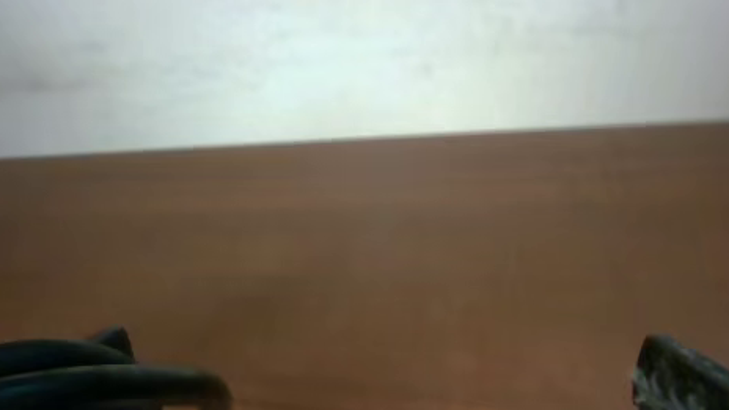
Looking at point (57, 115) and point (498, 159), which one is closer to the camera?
point (498, 159)

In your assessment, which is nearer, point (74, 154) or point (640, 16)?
point (640, 16)

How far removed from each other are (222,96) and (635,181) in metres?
0.542

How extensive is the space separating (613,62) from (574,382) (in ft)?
1.273

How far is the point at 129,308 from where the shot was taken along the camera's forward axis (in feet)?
1.793

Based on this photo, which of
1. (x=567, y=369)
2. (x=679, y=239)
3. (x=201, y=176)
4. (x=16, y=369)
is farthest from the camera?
(x=201, y=176)

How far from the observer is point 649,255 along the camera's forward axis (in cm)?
47.0

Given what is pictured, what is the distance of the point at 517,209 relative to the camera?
552 mm

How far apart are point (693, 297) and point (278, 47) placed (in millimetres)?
534

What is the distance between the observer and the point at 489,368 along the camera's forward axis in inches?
16.32

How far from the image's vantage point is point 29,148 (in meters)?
0.847

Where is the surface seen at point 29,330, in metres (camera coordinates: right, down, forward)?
(-0.345, 0.129, 0.547)

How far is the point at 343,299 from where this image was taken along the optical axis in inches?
19.71

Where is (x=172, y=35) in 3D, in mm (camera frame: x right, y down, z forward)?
(-252, -223, 669)

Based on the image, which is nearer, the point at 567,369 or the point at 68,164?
the point at 567,369

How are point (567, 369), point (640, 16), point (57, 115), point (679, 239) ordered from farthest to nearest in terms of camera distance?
point (57, 115) → point (640, 16) → point (679, 239) → point (567, 369)

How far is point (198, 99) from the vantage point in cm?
72.6

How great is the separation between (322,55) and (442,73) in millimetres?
154

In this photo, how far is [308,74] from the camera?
67.0cm

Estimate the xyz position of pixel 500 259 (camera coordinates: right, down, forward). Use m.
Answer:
(0.135, 0.054, 0.502)

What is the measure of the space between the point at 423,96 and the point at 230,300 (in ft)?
1.134

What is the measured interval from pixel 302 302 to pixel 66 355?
1.413 ft

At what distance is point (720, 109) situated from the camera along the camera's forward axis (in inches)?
23.45
